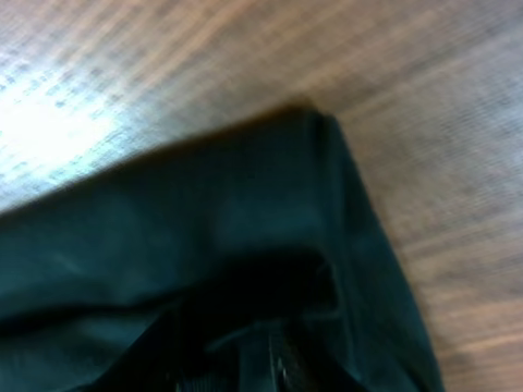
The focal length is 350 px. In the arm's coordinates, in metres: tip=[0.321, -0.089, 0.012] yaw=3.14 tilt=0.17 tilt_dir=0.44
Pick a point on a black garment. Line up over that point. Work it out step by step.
Black garment: at (21, 303)
Going straight down, the gripper lands at: (237, 276)
Gap right in the picture ≈ -0.086 m
Gap up in the picture ≈ -0.028 m
Picture right, in the arm's axes = (cos(yaw), sin(yaw)) = (cos(3.14), sin(3.14)) = (-1.000, 0.002)
Picture up, in the arm's axes = (-sin(yaw), cos(yaw)) = (-0.002, -1.000)
Move = gap right * picture right + gap up * picture up = -0.086 * (-1.000, 0.002) + (-0.028) * (-0.002, -1.000) = (0.086, 0.028) m
Target = tip + move = (0.321, -0.089) + (0.086, 0.028) = (0.407, -0.061) m
Length of the move = sqrt(0.086^2 + 0.028^2) = 0.090 m
Already lined up (within 0.02 m)? 0.090 >= 0.02, so no
